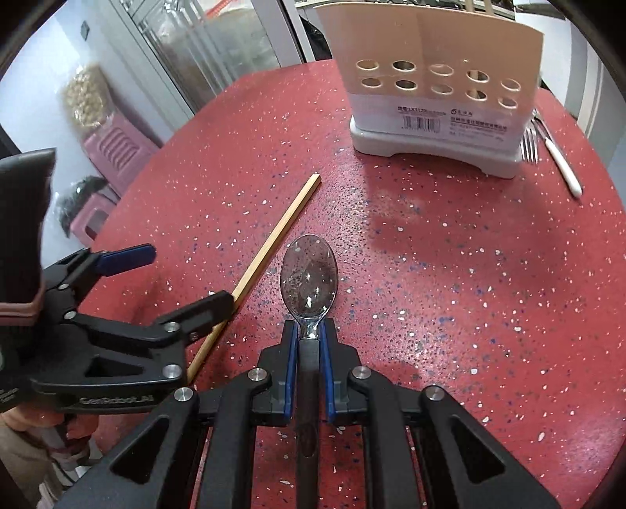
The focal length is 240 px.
Operator: The red speckled table seen at (x=469, y=293): less than 6 inches from camera?
Robot: Yes.
Operator: How much distance lies between the red speckled table seen at (x=469, y=293) and the spoon seen at (x=309, y=274), point to point (inches)? Tell me briefly.
Robot: Just about 3.7 inches.
Operator: Need depth of the spot at pixel (x=417, y=345) from the camera. In inches, please. Tell me briefly.
Robot: Approximately 4.4 inches.
Operator: I want to know how far the beige utensil holder seen at (x=430, y=77) is from the camera. In inches, please. Tell me briefly.
Robot: 3.9 inches.
Operator: Work out how far the spoon seen at (x=309, y=274) is from the camera's viewpoint. In inches, please. Tell me briefly.
Robot: Looks like 5.3 inches.
Operator: Where along the depth axis is the spot at pixel (x=162, y=84), counting from the camera (inches)? Tell me briefly.
Robot: Roughly 26.5 inches.
